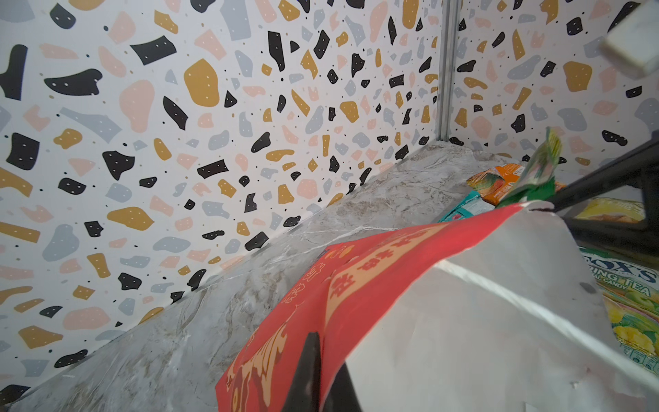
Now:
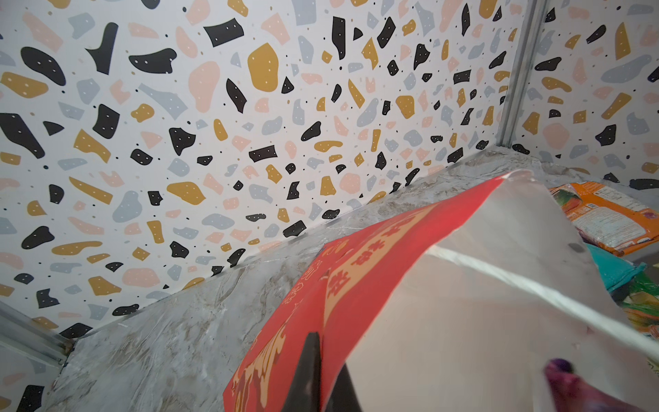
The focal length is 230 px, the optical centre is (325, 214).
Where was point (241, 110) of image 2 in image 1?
[183, 127]
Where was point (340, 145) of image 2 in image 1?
[292, 153]
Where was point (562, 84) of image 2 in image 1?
[479, 83]
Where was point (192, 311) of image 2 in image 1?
[151, 345]
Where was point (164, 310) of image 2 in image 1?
[118, 350]
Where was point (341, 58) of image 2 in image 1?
[281, 70]
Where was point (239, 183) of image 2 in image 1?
[190, 202]
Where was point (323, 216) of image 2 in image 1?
[285, 225]
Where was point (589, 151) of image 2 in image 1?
[508, 138]
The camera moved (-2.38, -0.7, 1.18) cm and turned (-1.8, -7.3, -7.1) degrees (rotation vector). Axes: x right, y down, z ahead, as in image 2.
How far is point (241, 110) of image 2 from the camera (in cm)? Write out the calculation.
Same point in image 1: (183, 127)
Lens distortion: small, but non-square pixels can throw off triangulation
Depth ≈ 39.8 cm
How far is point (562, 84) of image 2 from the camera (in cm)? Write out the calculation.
Same point in image 1: (479, 83)
Lens distortion: small, but non-square pixels can throw off triangulation
Depth ≈ 52.7 cm
